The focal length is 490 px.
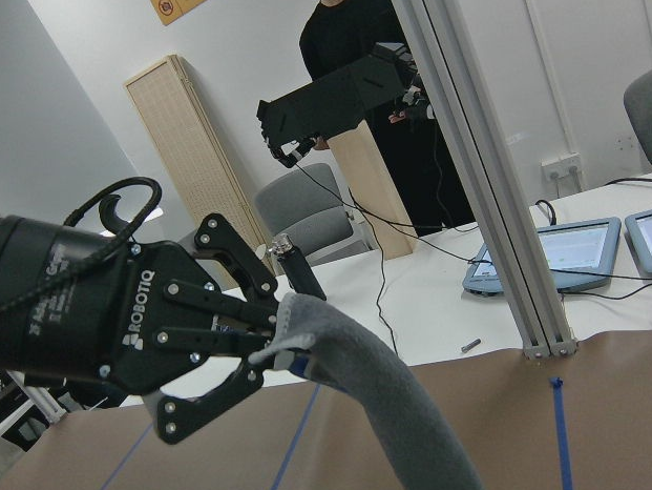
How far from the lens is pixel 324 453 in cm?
73.1

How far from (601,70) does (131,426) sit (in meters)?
2.281

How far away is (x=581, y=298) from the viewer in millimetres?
918

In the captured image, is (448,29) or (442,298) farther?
(442,298)

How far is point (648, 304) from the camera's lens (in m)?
0.827

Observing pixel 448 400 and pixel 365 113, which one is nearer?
pixel 448 400

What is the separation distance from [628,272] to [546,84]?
5.222 feet

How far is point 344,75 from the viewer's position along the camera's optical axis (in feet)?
4.011

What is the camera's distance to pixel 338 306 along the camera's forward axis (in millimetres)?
1330

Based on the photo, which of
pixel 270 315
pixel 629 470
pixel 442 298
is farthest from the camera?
pixel 442 298

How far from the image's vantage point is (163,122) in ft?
9.232

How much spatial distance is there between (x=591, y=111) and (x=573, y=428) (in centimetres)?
206.5

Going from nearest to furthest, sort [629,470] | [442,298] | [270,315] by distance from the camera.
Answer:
[270,315] < [629,470] < [442,298]

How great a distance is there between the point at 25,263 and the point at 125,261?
41 mm

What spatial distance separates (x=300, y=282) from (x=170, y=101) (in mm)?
1853

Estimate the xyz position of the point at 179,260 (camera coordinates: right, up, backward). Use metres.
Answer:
(-0.077, -0.008, -0.254)

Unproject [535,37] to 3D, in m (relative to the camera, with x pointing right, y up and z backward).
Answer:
(0.930, 0.920, -2.134)

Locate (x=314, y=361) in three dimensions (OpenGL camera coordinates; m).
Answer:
(-0.006, -0.057, -0.241)

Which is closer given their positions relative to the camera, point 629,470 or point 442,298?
point 629,470

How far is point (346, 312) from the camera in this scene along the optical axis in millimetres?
1275

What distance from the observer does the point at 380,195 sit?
4.421 ft

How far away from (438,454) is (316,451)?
0.547 metres

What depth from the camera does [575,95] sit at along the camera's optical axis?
86.89 inches
